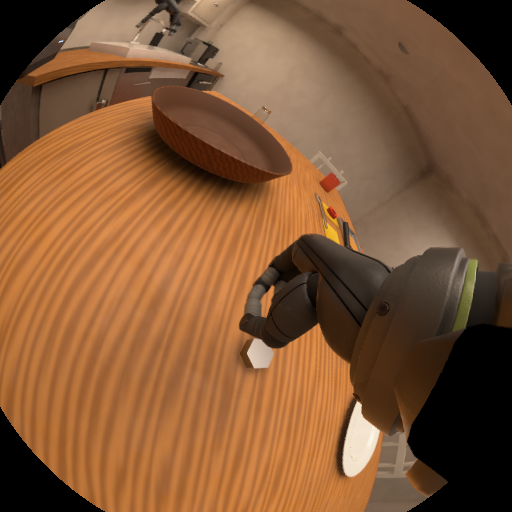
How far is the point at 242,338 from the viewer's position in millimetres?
216

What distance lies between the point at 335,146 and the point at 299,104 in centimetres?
103.6

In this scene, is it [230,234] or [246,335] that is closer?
[246,335]

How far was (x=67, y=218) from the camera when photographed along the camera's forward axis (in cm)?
12.6

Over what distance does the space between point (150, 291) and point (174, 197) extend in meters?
0.152

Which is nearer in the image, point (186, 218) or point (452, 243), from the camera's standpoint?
point (186, 218)

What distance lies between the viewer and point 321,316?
2.55 inches

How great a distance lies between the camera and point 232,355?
0.196 metres

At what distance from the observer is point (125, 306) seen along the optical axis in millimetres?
145

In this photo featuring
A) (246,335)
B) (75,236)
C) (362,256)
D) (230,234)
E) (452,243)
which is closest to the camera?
(362,256)

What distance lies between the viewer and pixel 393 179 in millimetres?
2875

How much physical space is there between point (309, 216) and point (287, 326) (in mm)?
522

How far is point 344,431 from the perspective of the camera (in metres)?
0.223

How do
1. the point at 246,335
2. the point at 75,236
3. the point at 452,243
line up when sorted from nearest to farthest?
the point at 75,236
the point at 246,335
the point at 452,243

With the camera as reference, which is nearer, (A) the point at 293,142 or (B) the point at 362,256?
(B) the point at 362,256

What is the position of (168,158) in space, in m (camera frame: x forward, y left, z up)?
(0.277, 0.166, 0.185)

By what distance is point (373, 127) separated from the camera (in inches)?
86.31

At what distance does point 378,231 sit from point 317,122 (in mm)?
2559

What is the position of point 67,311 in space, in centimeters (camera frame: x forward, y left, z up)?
(9.8, 18.4, -5.4)

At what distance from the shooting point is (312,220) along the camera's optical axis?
551 millimetres

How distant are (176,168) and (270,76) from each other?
3213 millimetres

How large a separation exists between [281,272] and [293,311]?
70 millimetres

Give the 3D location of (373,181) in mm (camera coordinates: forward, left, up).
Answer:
(3058, -2539, 1610)
